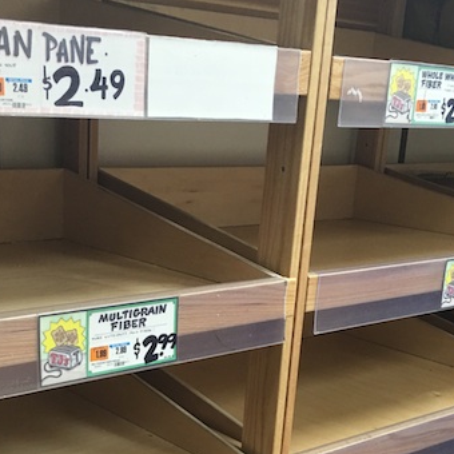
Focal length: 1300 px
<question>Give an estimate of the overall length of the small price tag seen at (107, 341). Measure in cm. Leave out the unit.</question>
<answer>16.8</answer>
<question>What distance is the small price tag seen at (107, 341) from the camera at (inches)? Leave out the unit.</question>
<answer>61.6</answer>
